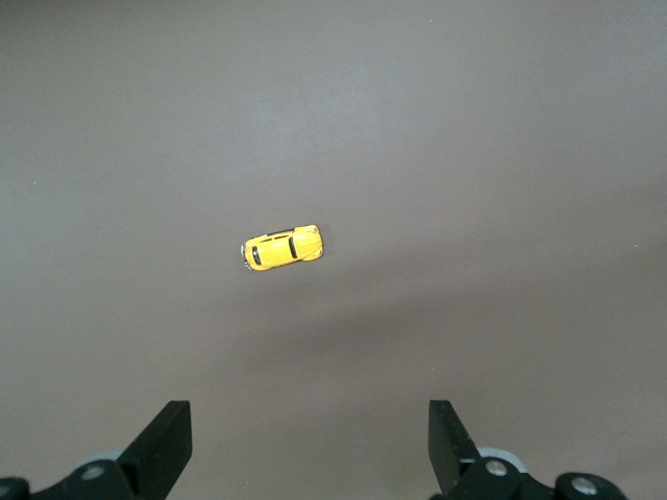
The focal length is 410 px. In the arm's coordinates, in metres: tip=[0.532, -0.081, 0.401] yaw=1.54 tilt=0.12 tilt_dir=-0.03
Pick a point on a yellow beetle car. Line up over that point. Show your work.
Yellow beetle car: pixel (265, 252)
Going straight down, the gripper lands at: (328, 239)
Offset right in the image ≈ -0.084 m
Offset up in the image ≈ -0.010 m
Image right, in the arm's axes = (cos(yaw), sin(yaw)) = (cos(1.54), sin(1.54)) = (0.031, 1.000)
Image up, in the arm's axes = (-sin(yaw), cos(yaw)) = (-1.000, 0.031)
Move = offset right × image right + offset up × image up = -0.084 × (0.031, 1.000) + (-0.010) × (-1.000, 0.031) = (0.007, -0.084) m
New position = tip + move = (0.532, -0.081) + (0.007, -0.084) = (0.539, -0.165) m
Length of the move = √(0.007² + (-0.084)²) = 0.084 m
Lined up before the move (within 0.02 m)? 0.084 ≥ 0.02, so no
